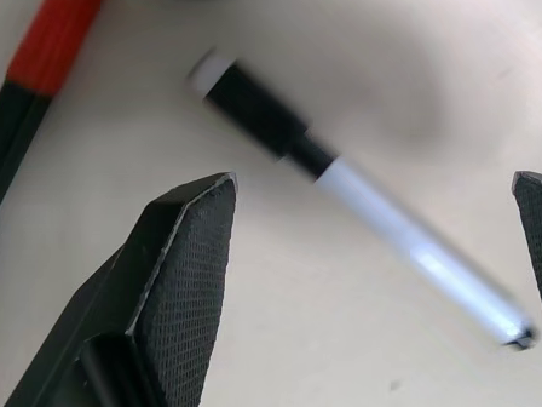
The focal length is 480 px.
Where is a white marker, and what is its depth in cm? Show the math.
Location: (351, 199)
Opposite edges: (198, 62), (535, 339)
Apparent size = √((535 − 198)² + (339 − 62)²) = 436 px
Actual size ≈ 11.7 cm
Depth = focal length × actual size / apparent size = 480 × 11.7 / 436 = 12.9 cm
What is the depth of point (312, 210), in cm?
12.7
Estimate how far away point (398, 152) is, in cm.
12.9
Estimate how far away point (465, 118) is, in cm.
13.0
